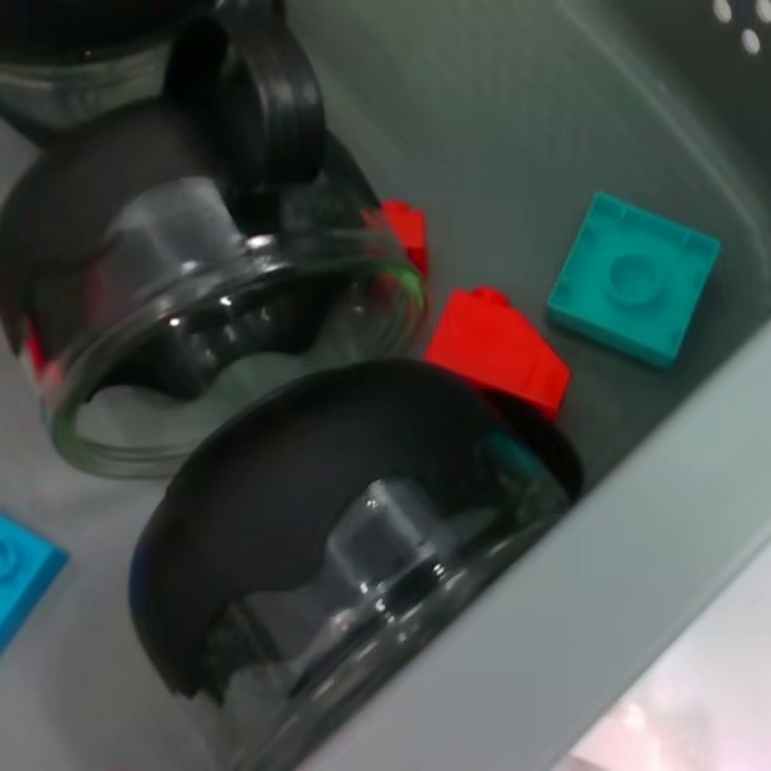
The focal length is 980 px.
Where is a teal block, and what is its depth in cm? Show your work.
Location: (636, 281)
Opposite edges: (606, 345), (658, 216)
Size in pixels = √((658 - 606)² + (345 - 216)²) = 139 px
Actual size ≈ 3.4 cm
Depth = focal length · actual size / size in pixels = 980 · 3.4 / 139 = 24.0 cm
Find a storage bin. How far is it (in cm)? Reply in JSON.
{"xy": [723, 530], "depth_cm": 6.8}
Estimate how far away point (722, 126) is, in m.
0.24
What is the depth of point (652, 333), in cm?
22.7
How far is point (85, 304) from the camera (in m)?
0.16
